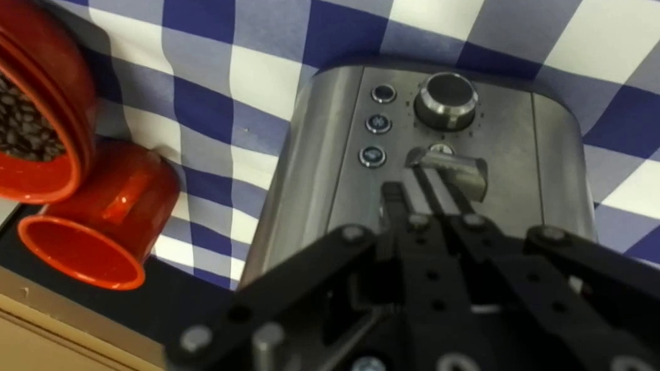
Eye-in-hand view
(1) Jaw opening for the round dial?
Solution: roughly 3cm
(2) From the camera, how far is the cardboard box?
Solution: roughly 76cm
(3) In this picture, how far from the camera is the round dial?
Solution: roughly 21cm
